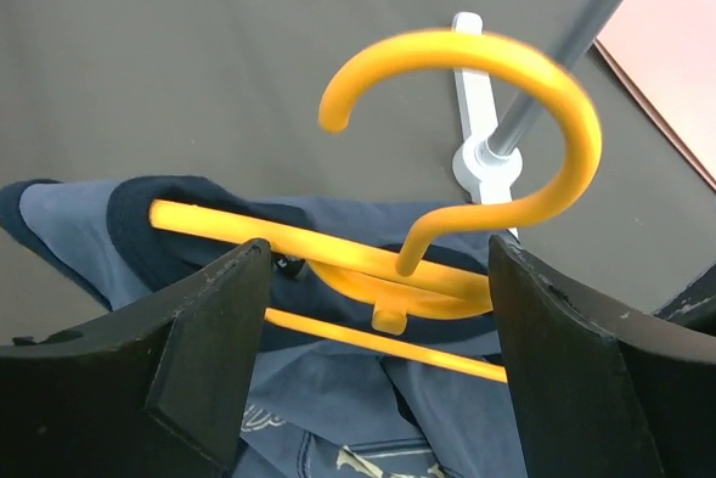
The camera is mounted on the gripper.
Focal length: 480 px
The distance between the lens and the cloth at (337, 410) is 10.6 inches.
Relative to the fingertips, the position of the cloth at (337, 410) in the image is lower.
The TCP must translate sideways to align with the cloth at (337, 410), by 0.9 inches to the left.
